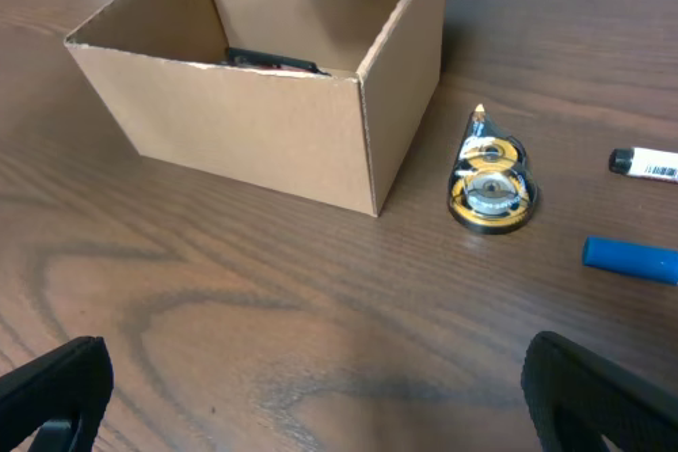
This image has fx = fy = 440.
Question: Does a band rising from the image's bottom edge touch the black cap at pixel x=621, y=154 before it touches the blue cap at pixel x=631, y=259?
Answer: No

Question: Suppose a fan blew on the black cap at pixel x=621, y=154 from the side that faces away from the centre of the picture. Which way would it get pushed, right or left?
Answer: Left

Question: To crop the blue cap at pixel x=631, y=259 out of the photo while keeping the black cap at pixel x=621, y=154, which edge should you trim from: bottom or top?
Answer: Bottom

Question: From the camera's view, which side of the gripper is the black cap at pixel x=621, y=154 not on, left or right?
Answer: Left

